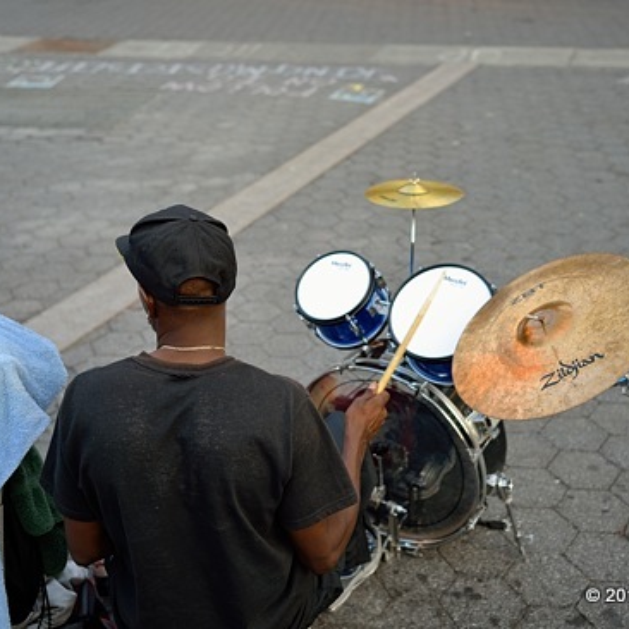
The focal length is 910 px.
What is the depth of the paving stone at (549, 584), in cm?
357.2
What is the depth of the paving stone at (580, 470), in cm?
419.5
